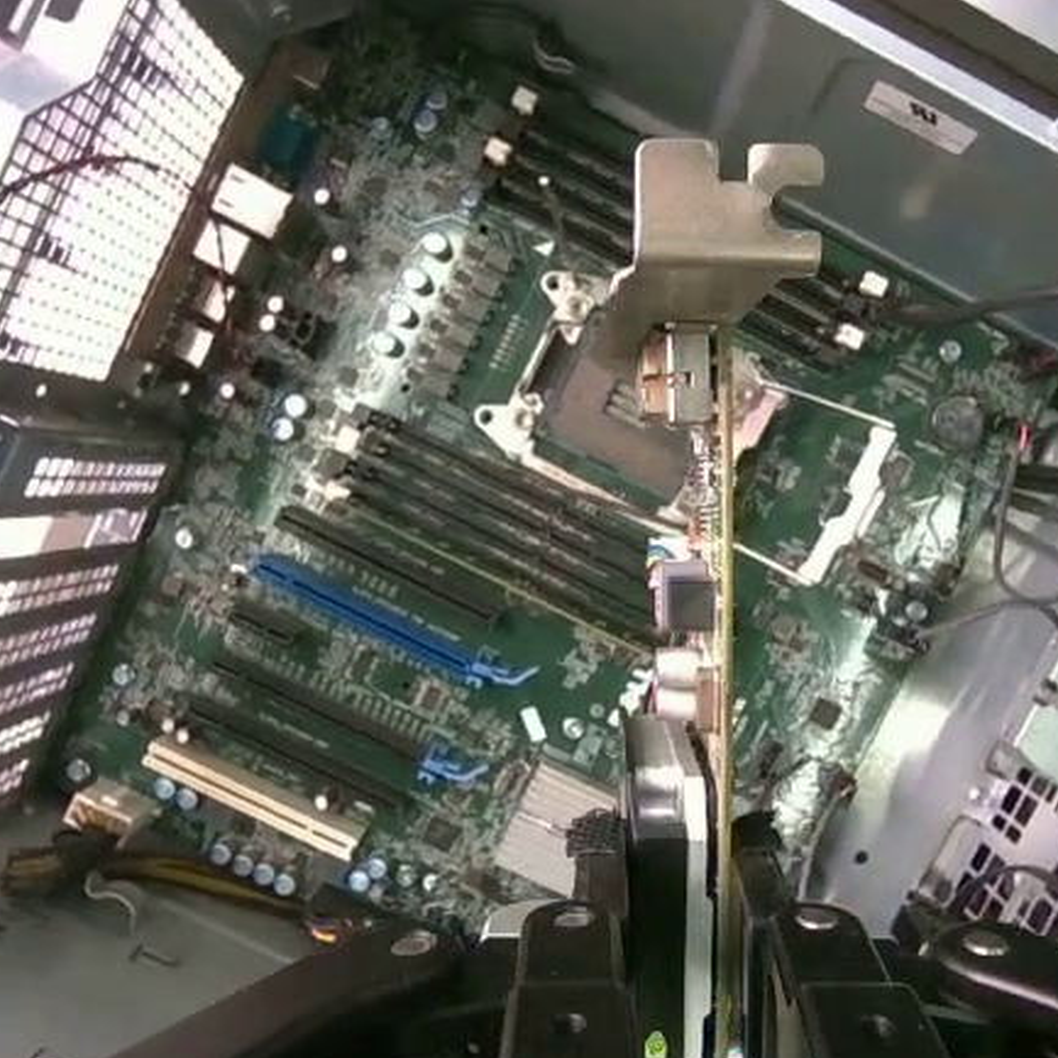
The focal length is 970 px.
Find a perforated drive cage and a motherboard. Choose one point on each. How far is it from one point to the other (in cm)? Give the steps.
Perforated drive cage: pixel (106, 164), depth ≈ 26.7 cm
Motherboard: pixel (372, 668), depth ≈ 37.0 cm
Difference in the image plane ≈ 16.0 cm
Depth difference = 37.0 - 26.7 = 10.3 cm
Distance = √(difference in the image plane² + depth difference²) = √(16.0² + 10.3²) = 19.0 cm
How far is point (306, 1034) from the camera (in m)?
0.084
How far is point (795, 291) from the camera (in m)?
0.361
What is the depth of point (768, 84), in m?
0.279
